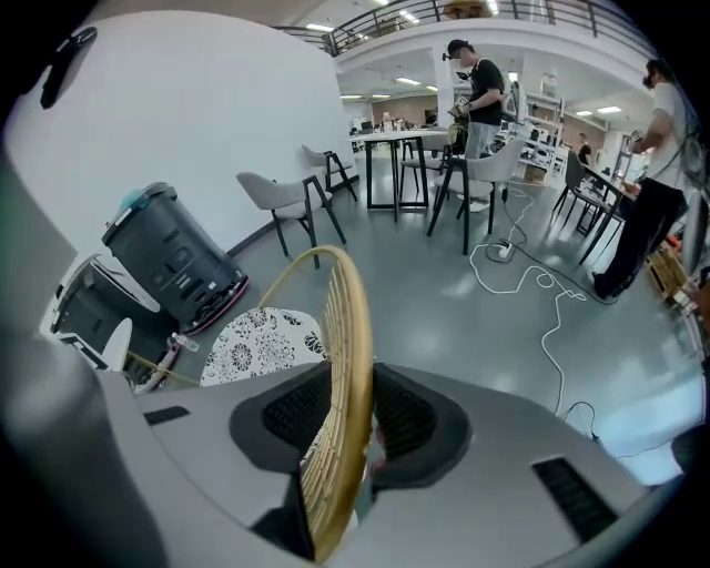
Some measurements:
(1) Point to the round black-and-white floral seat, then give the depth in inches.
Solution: (261, 344), 14.5 inches
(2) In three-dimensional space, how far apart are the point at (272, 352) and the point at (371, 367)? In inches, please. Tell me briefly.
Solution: Somewhere around 13.4 inches.
